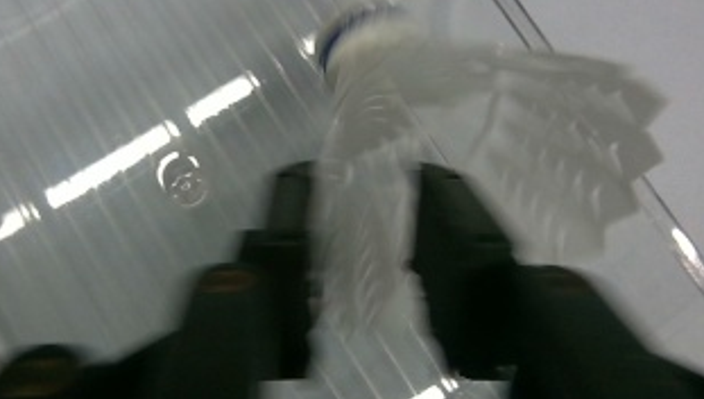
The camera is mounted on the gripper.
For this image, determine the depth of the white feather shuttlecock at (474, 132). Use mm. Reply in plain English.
The camera is separated from the white feather shuttlecock at (474, 132) by 168 millimetres.

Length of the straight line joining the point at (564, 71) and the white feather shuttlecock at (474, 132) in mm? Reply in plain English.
The actual distance between the point at (564, 71) and the white feather shuttlecock at (474, 132) is close to 38 millimetres.

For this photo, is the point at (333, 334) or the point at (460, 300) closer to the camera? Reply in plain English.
Between the point at (333, 334) and the point at (460, 300), the one closer to the camera is the point at (460, 300).

